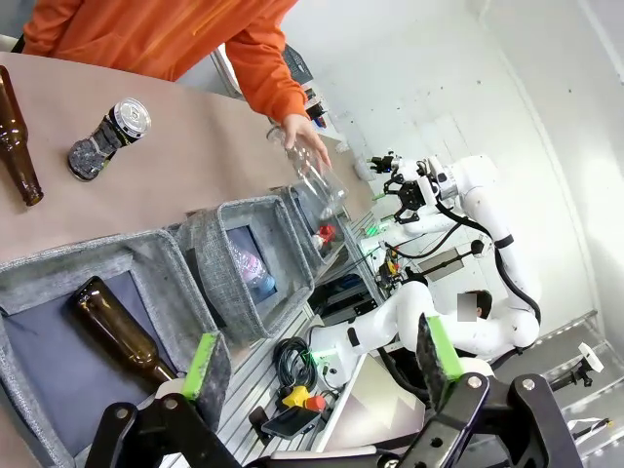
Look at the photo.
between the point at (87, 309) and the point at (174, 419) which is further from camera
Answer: point at (87, 309)
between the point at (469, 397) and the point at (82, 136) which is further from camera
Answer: point at (82, 136)
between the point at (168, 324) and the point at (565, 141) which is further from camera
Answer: point at (565, 141)
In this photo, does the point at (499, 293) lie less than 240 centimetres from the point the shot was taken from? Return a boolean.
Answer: False
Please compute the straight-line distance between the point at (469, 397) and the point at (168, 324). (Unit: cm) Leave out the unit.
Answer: 45.3
